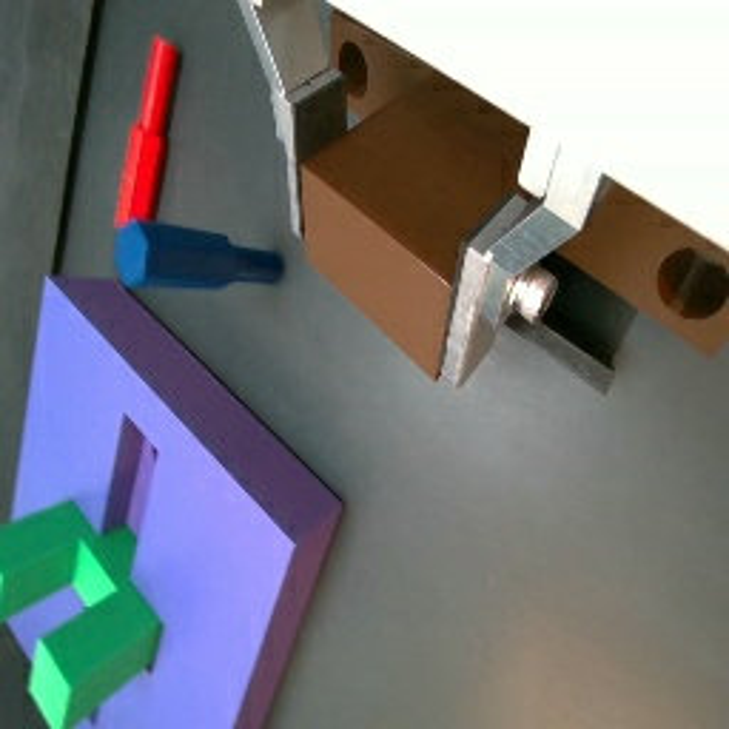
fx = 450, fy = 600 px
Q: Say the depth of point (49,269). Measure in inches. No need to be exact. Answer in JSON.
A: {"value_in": 15}
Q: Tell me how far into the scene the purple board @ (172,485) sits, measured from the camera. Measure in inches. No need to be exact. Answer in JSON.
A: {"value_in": 10}
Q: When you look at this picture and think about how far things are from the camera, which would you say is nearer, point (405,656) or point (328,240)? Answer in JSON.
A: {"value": "point (328,240)"}
